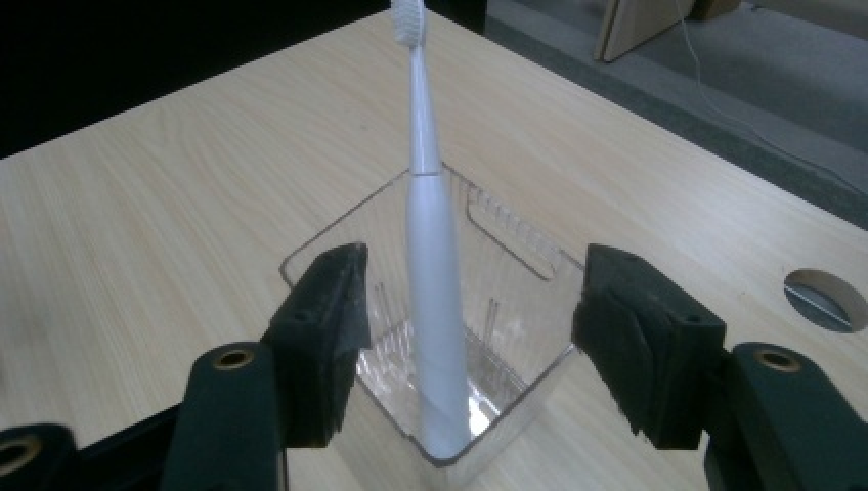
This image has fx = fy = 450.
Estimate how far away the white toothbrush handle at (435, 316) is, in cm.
21.1
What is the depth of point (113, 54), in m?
0.508
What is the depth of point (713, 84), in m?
1.594
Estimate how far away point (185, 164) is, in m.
0.393
